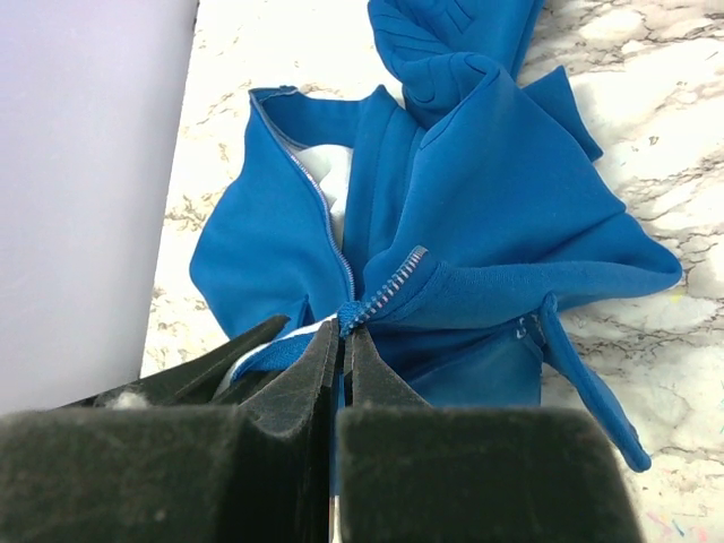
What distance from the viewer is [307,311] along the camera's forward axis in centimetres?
38.8

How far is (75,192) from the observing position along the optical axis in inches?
25.05

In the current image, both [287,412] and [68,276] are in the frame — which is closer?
[287,412]

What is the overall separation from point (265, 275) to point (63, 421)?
38.6 centimetres

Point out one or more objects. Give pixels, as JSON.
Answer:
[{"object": "zipper teeth", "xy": [385, 292]}]

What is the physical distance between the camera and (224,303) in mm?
459

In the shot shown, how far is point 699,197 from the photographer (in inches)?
12.06

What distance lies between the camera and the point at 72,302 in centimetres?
64.7

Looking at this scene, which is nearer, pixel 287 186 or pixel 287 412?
pixel 287 412

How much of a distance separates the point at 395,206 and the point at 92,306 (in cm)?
54.2

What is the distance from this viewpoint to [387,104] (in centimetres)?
38.4

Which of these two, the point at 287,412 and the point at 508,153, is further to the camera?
the point at 508,153

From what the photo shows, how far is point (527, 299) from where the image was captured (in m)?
0.20

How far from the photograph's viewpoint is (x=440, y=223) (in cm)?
27.5

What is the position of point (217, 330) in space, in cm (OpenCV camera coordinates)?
(-19.8, 7.5, 59.2)

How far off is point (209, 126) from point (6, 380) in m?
0.45

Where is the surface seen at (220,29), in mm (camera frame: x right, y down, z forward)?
(-222, -373, 668)

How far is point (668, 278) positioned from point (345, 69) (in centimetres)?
39.9
